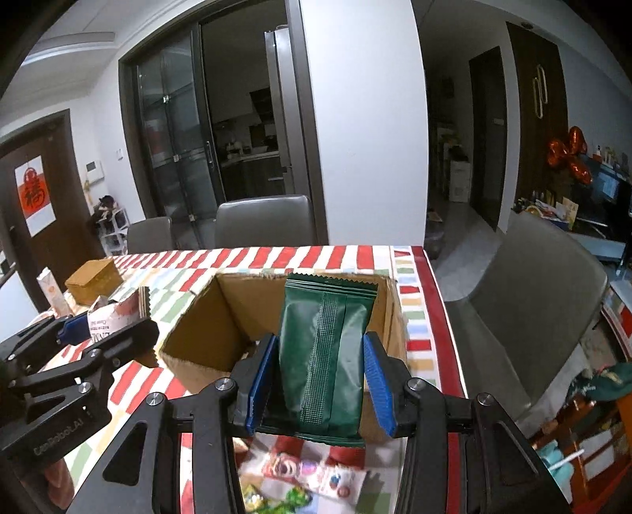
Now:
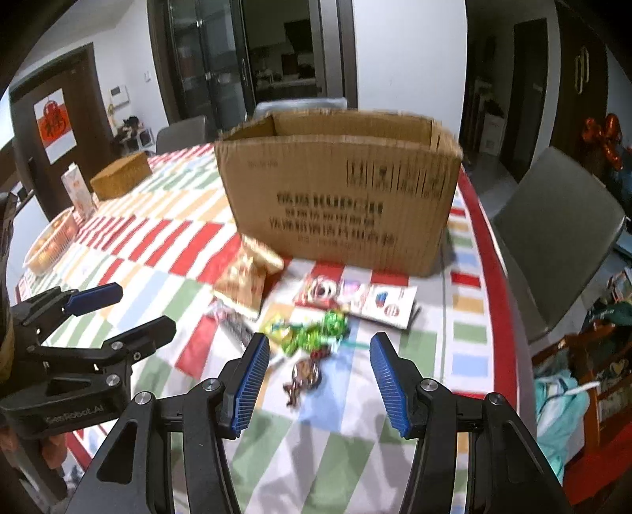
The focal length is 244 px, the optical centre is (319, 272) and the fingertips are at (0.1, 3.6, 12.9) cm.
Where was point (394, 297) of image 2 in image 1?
[346, 479]
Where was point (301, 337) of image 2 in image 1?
[270, 511]
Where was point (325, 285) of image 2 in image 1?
[287, 464]
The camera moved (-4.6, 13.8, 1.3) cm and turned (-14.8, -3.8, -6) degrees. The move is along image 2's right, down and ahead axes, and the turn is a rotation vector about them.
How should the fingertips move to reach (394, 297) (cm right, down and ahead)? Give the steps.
In image 1: (346, 479)
Lens distortion: too large to triangulate
Depth ~ 21.3 cm
Right of the camera ~ 6.8 cm
Down from the camera ~ 2.3 cm
From the fingertips = (right, down, depth) - fingertips = (6.8, 2.3, 21.3) - (0.1, 3.6, 12.9) = (6.7, -1.3, 8.4) cm
Would closing now pinch that exact spot? no
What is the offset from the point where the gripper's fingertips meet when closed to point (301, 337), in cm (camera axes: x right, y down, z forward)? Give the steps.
In image 1: (270, 511)
Lens distortion: too large to triangulate
Depth ~ 20.5 cm
Right of the camera = (x - centre x) * depth / focal length = (301 - 319) * 20.5 / 244 = -1.5 cm
Down from the camera = (y - centre y) * depth / focal length = (337 - 272) * 20.5 / 244 = 5.5 cm
From the fingertips = (right, down, depth) - fingertips = (-1.5, 5.5, 20.5) - (0.1, 3.6, 12.9) = (-1.6, 1.9, 7.6) cm
Would closing now pinch that exact spot? no
